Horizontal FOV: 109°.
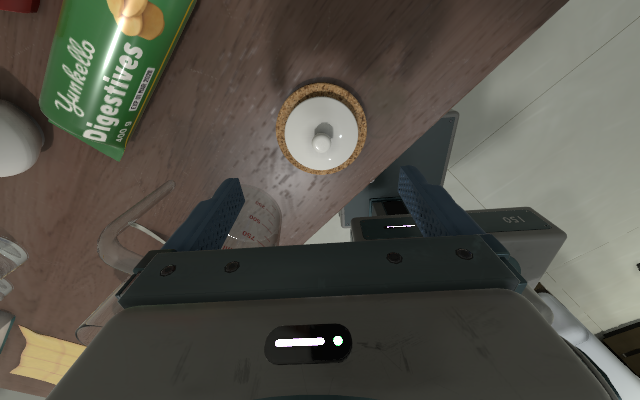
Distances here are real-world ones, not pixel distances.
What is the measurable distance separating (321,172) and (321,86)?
0.307ft

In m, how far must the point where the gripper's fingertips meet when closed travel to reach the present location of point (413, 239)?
0.096

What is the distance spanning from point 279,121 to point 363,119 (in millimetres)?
89

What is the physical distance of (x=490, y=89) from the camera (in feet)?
3.224

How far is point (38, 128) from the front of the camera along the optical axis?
25.8 centimetres

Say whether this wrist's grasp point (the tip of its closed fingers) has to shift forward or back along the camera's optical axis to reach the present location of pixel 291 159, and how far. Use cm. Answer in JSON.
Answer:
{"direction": "forward", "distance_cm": 10.5}

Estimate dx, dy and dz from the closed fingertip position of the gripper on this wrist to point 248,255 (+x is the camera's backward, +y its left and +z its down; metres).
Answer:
(0.088, 0.023, 0.029)

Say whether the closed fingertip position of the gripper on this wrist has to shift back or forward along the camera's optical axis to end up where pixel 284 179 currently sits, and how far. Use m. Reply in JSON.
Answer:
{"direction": "forward", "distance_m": 0.132}

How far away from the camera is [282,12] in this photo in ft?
0.677

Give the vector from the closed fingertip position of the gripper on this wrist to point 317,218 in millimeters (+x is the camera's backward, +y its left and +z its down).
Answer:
(-165, 3, 38)

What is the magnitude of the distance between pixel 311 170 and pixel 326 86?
0.303 ft

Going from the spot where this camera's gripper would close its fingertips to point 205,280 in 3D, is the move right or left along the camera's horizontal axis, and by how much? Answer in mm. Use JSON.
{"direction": "left", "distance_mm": 34}

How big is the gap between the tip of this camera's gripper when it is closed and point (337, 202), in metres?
0.153

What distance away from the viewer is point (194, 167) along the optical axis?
287mm

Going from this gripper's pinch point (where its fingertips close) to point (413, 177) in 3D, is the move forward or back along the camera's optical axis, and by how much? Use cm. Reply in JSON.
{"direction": "back", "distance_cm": 2.4}

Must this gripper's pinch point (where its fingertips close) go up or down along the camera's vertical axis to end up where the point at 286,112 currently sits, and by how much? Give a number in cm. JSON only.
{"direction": "up", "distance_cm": 8.0}

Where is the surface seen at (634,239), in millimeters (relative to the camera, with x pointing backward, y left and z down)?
(-1432, -1958, 246)

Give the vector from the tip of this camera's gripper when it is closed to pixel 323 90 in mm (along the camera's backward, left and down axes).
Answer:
(-66, -4, -98)

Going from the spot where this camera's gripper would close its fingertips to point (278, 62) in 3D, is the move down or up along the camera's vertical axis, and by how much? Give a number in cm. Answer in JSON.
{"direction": "up", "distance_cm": 12.4}

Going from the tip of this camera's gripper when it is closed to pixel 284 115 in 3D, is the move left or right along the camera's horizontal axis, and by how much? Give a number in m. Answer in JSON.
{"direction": "left", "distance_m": 0.037}
